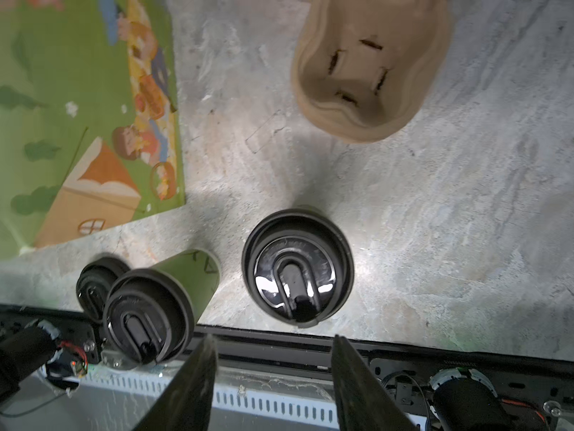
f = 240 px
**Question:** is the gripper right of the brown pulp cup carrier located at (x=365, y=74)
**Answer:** Nope.

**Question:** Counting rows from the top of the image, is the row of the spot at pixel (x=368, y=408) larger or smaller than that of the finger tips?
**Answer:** Larger.

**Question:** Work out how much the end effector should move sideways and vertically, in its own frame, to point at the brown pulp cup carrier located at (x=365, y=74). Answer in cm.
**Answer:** Right by 8.6 centimeters, then up by 9.4 centimeters.

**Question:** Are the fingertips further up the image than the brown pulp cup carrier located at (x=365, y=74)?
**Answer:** Nope.

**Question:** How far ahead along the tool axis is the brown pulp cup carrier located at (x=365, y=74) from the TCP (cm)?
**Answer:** 19.0 centimeters.

